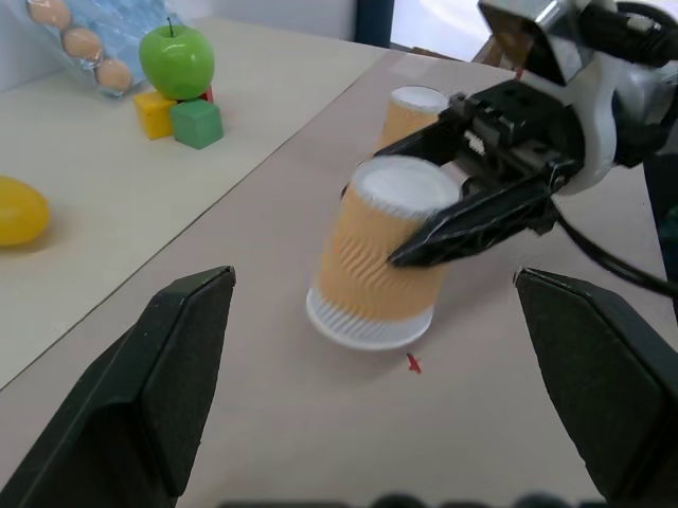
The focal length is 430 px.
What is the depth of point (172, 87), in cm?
45.3
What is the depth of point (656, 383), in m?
0.060
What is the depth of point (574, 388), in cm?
7.8
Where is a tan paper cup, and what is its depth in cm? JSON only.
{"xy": [381, 255], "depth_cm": 20.8}
